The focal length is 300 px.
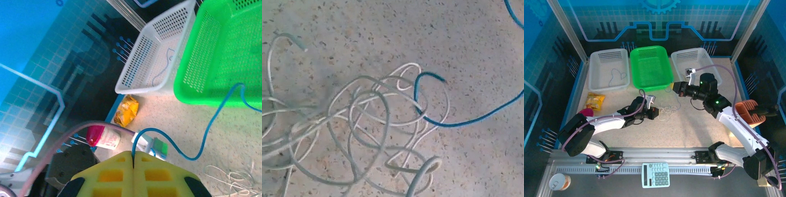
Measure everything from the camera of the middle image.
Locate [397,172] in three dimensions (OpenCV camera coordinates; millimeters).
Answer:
(3, 50, 197)

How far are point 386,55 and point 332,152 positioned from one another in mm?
88

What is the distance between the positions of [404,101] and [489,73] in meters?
0.117

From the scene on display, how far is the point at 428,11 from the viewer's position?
273 mm

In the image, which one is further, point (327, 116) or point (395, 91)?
point (395, 91)

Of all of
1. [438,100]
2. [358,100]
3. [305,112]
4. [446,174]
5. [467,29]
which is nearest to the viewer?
[305,112]

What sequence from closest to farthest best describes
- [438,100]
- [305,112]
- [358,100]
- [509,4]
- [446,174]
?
1. [305,112]
2. [358,100]
3. [446,174]
4. [438,100]
5. [509,4]

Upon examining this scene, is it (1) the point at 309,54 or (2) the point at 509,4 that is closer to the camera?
(1) the point at 309,54

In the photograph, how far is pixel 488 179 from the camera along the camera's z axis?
0.245 m

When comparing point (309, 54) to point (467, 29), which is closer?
point (309, 54)

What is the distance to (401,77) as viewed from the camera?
0.743ft

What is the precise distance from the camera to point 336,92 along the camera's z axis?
7.55 inches

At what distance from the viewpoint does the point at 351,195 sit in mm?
173

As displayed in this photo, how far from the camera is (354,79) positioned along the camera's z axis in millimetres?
201

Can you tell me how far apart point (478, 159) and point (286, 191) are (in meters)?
0.159

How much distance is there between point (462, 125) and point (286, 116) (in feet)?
0.473

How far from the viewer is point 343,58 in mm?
204

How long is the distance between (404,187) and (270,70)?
0.111m

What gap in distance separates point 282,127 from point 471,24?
21.8 centimetres

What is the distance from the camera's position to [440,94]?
246 millimetres

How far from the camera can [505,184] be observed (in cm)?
25.5

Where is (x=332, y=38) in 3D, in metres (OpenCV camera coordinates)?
(-0.041, -0.040, 0.204)

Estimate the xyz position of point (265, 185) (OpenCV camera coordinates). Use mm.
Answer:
(-65, 44, 149)
